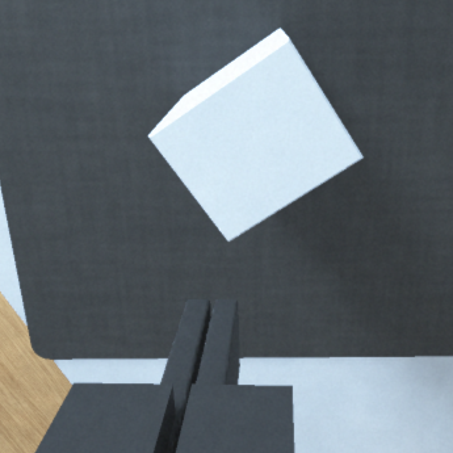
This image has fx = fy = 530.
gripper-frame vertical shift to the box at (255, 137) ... up 2.6 cm
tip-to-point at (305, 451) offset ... right 3.5 cm, down 21.8 cm and forward 18.5 cm
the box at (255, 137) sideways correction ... right 0.6 cm
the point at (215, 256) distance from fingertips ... 19.4 cm
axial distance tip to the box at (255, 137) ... 8.5 cm
